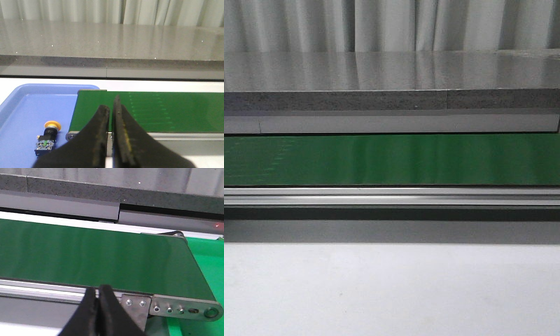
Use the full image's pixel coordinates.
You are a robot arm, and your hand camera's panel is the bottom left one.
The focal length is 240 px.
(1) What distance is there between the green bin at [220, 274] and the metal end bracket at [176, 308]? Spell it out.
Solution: eight inches
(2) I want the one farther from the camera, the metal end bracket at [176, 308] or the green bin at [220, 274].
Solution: the green bin
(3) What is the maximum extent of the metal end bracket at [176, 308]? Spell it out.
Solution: three inches
